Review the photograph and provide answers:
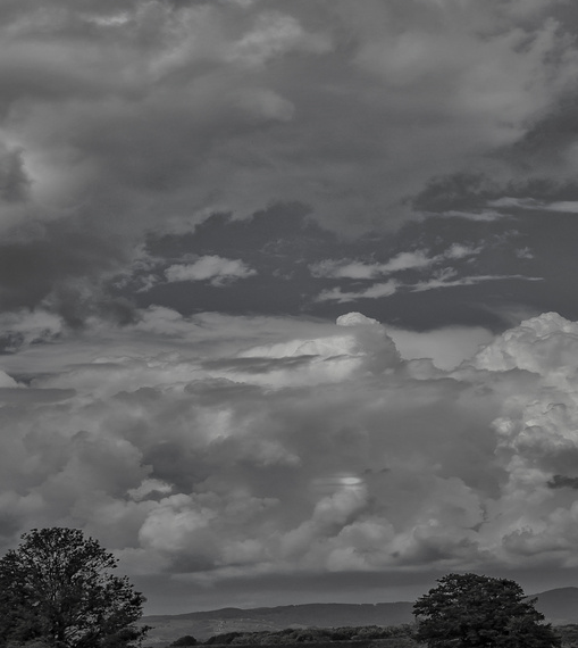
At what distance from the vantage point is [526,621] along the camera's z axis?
7347 centimetres

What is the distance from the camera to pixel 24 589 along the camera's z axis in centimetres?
5044

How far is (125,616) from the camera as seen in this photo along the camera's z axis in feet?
164

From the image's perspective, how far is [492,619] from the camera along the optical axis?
73732 millimetres

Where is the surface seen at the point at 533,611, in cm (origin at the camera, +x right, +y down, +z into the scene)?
(1646, 1939, 7542)

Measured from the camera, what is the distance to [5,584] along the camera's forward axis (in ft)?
167

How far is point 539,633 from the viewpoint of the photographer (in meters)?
72.6

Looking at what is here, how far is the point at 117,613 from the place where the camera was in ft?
163

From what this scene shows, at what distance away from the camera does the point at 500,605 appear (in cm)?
7549

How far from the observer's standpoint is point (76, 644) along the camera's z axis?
48.8 m
